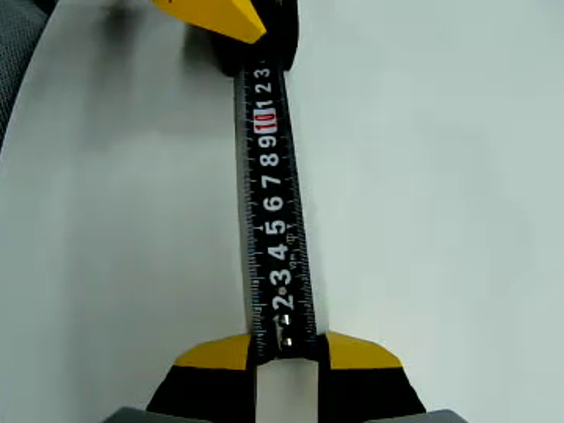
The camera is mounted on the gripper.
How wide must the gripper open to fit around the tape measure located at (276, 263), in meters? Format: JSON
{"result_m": 0.022}
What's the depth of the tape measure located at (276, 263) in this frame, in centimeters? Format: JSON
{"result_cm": 11.6}
